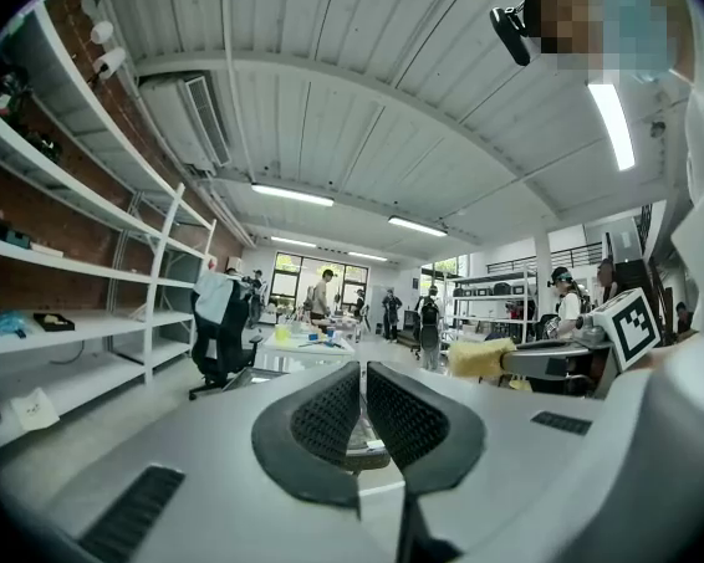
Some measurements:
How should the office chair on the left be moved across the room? Hold it by its backrest and roll it slowly, keeping clear of the shelves and table.
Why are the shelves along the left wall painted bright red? They aren't red; the shelves along the left wall are white.
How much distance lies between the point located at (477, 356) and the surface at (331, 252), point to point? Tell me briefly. Approximately 5.19 m.
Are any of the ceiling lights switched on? Yes, several are lit.
